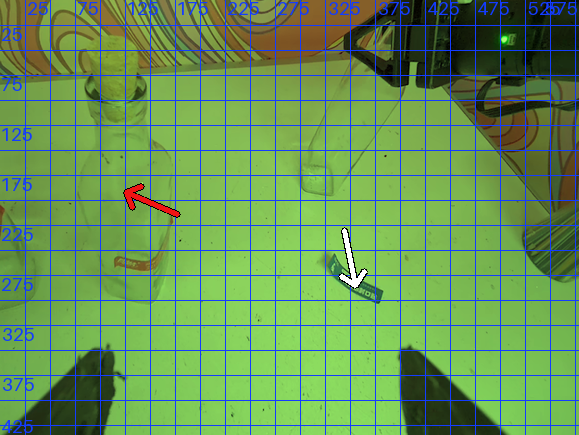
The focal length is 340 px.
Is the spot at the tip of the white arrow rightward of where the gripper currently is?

Yep

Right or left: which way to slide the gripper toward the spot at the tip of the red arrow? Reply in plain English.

Left for the spot at the tip of the red arrow.

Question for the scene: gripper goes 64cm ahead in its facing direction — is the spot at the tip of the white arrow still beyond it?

Nope

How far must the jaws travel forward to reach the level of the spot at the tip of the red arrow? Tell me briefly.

Around 12.4cm forward.

